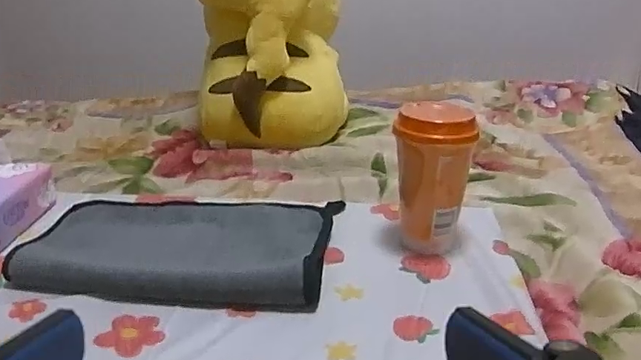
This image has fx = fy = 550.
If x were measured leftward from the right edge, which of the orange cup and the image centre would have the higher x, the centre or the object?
the centre

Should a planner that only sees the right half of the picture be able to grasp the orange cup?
yes

